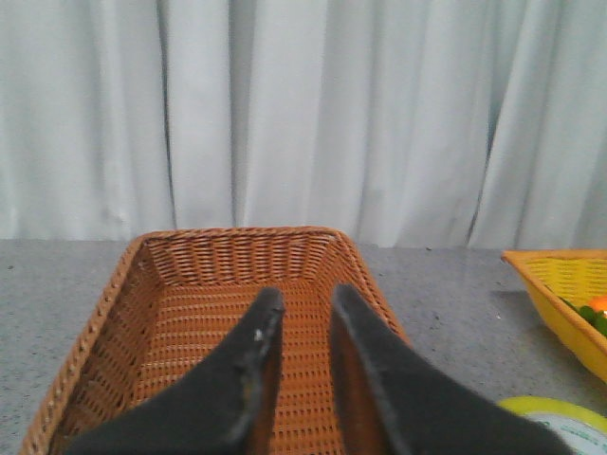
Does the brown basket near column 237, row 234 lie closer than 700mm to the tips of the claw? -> Yes
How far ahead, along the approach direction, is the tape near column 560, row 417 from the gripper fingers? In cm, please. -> 15.1cm
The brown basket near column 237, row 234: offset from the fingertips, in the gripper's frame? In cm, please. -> 7.1cm to the left, 14.6cm down, 39.9cm forward
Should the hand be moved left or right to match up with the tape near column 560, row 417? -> Right
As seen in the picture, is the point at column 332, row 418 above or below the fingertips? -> Below
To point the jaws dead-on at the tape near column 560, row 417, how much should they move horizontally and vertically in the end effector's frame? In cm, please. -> 17.6cm to the right, 17.4cm down
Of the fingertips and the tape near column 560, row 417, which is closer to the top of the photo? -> The fingertips
